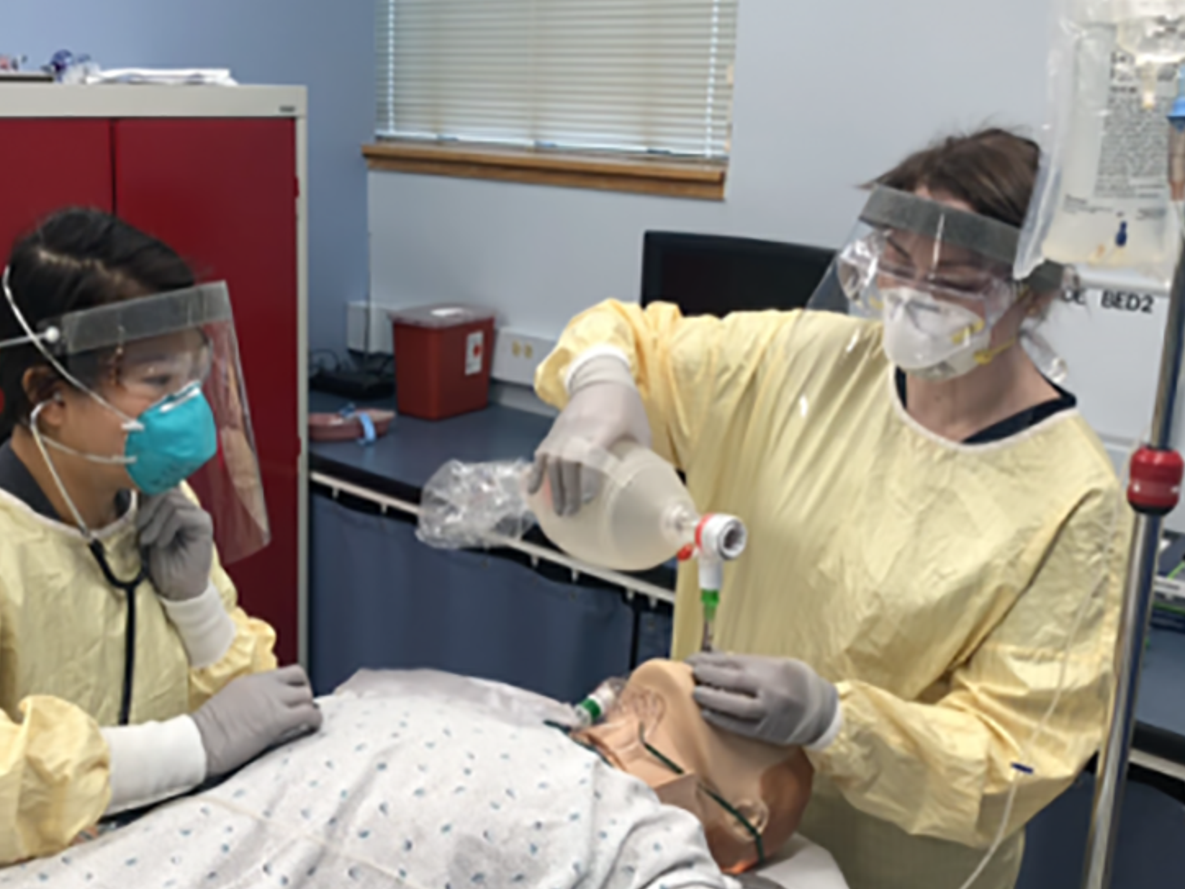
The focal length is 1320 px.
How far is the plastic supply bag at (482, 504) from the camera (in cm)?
197.5
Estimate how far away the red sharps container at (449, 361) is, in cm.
334.4
